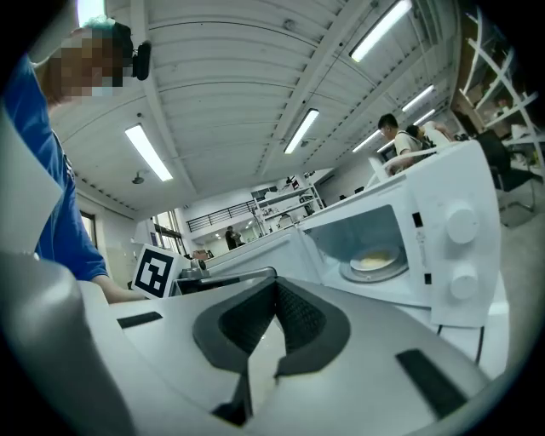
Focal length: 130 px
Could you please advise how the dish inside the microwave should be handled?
Please grip it gently by the rim and keep it level so that nothing on it slides or spills.
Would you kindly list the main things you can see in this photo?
Gripper, microwave, dish, people, ceiling lights, shelves, black-and-white marker
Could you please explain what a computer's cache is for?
A cache keeps frequently used data somewhere quick to reach, so the computer can fetch it faster.
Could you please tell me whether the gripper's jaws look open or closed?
Partly open, with tips close together
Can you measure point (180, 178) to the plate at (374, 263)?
3.34 m
